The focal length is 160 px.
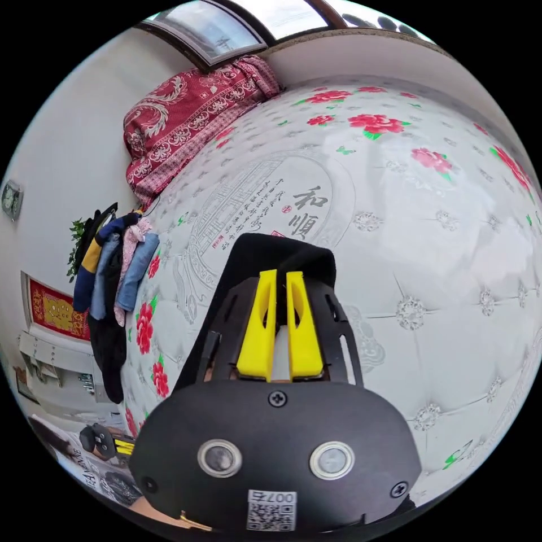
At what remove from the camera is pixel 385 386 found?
0.304 ft

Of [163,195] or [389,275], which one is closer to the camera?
[389,275]

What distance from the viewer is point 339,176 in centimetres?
18.4

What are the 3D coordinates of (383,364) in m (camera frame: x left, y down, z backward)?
(-0.096, 0.074, -0.102)

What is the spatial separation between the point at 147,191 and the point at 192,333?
838 mm

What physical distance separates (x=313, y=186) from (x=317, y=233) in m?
0.083

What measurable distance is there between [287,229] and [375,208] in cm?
11.0

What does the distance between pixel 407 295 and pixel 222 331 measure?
5.98 inches

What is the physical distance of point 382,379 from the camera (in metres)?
0.097

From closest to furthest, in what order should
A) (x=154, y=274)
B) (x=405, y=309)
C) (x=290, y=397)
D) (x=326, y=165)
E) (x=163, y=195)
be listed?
(x=290, y=397) → (x=405, y=309) → (x=326, y=165) → (x=154, y=274) → (x=163, y=195)

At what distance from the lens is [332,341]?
0.066 m

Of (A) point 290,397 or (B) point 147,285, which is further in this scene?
(B) point 147,285

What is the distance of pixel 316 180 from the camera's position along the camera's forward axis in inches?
7.91

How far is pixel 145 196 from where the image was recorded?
63.3 cm

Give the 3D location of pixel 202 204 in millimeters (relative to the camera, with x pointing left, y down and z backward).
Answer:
(157, -170, -336)

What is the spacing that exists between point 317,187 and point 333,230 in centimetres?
8.0

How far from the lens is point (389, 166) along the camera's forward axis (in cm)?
15.2

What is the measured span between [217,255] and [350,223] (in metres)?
0.192

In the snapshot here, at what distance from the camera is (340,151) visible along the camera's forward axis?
200 mm

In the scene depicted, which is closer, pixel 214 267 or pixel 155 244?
pixel 214 267

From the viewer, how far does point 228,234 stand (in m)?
0.246

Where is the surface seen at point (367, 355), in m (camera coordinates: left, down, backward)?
(-0.084, 0.067, -0.111)

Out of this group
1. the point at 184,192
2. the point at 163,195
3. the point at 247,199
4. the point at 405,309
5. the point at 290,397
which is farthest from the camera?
the point at 163,195
